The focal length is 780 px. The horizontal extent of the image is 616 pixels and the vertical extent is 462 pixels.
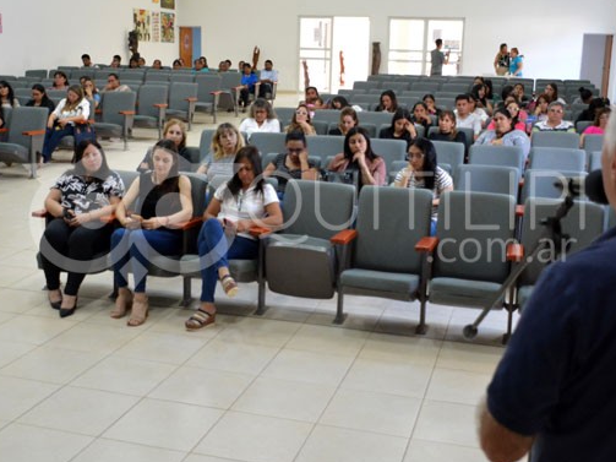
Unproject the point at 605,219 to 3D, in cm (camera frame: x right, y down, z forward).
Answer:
(175, -7, 460)

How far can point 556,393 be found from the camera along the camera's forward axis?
3.80 ft

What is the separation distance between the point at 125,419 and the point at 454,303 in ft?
6.37

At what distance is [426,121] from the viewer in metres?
8.54

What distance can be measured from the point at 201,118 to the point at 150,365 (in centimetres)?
1157

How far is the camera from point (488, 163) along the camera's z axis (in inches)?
263

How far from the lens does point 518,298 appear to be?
4380mm

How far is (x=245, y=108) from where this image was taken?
1670 cm

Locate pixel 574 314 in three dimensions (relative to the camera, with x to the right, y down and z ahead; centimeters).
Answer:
(38, 12, 112)

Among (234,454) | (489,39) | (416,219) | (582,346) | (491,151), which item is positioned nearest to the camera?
(582,346)

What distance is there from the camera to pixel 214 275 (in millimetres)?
4767

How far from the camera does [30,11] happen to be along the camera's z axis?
15.9 metres

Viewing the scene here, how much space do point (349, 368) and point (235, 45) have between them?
18943mm

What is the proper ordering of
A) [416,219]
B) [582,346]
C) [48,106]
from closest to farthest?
[582,346]
[416,219]
[48,106]

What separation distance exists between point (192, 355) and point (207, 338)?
27 centimetres

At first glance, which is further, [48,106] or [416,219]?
[48,106]

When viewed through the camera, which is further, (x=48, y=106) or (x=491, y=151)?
(x=48, y=106)

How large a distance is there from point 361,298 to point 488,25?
16173 millimetres

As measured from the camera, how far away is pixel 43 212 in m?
5.10

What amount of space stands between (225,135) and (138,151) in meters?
6.00

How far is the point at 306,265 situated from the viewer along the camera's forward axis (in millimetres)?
4692

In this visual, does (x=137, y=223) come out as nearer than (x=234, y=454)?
No

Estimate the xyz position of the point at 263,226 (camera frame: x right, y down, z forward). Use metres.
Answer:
(-0.27, -0.03, 4.88)
